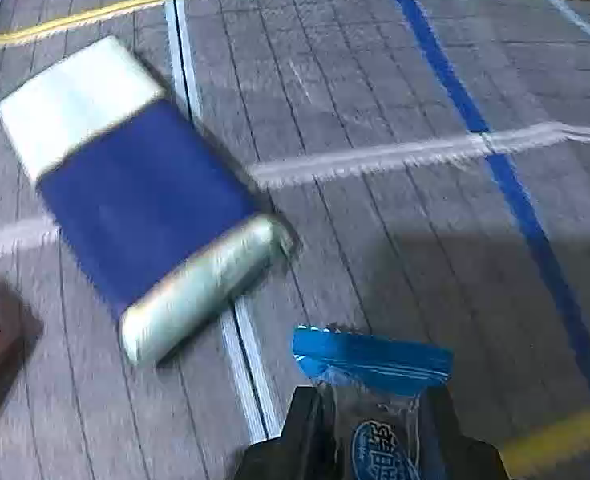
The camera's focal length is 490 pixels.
[INFO] shallower of the surface at (233, 87) and the surface at (283, 226): the surface at (283, 226)
[INFO] more distant of the surface at (532, 462) / the surface at (565, 22): the surface at (565, 22)
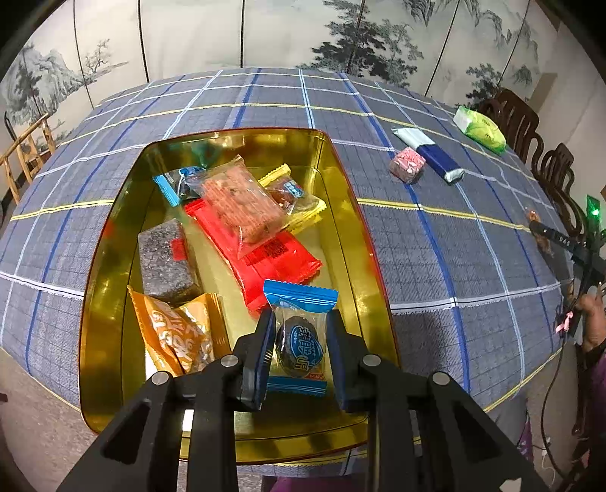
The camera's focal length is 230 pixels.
[INFO] shallower of the surface at (338, 75) and the surface at (189, 379): the surface at (189, 379)
[INFO] more distant of the surface at (256, 302) / the surface at (349, 335): the surface at (256, 302)
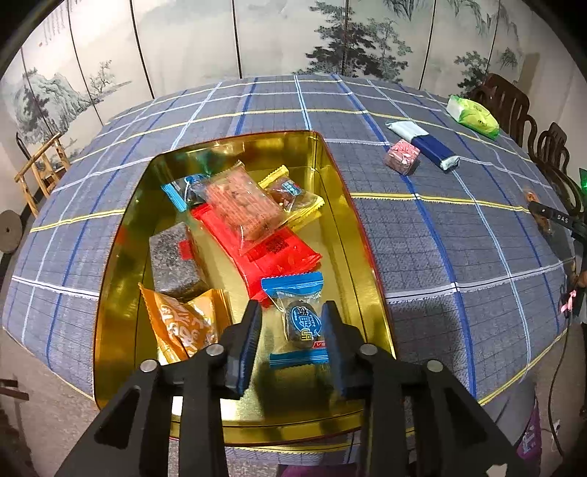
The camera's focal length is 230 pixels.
[INFO] shallower of the surface at (220, 218) and the surface at (312, 330): the surface at (312, 330)
[INFO] more distant of the surface at (177, 274) / the surface at (108, 239): the surface at (108, 239)
